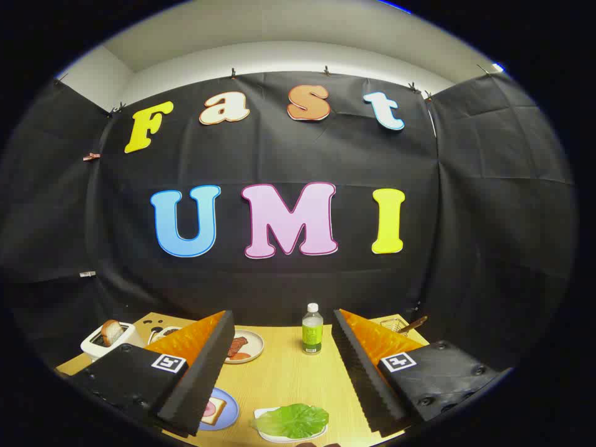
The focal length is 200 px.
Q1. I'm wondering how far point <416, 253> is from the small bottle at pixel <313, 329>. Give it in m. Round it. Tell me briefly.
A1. Best guess: 0.60 metres.

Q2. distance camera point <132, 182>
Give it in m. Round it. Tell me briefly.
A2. Estimated at 0.72 metres.

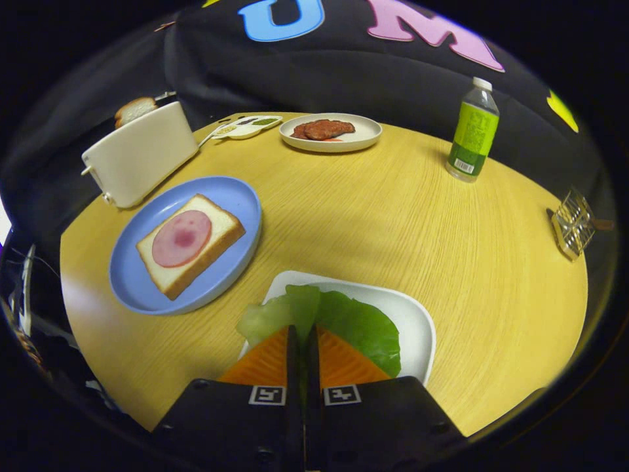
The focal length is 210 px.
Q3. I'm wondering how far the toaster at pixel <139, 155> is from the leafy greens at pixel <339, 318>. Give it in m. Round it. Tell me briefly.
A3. Best guess: 0.41 metres.

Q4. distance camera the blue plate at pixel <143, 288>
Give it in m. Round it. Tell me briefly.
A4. Estimated at 0.17 metres.

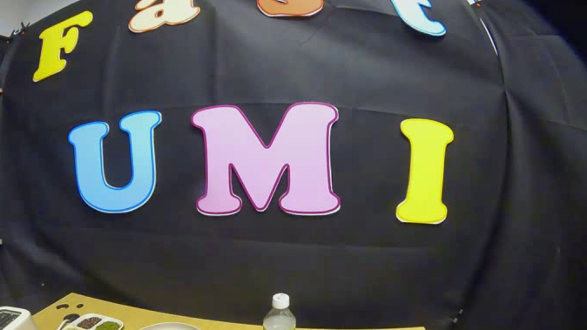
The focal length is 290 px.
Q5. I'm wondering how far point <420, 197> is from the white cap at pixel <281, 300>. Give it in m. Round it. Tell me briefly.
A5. Best guess: 0.46 metres.

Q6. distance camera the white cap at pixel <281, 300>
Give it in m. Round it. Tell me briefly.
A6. Estimated at 0.42 metres.

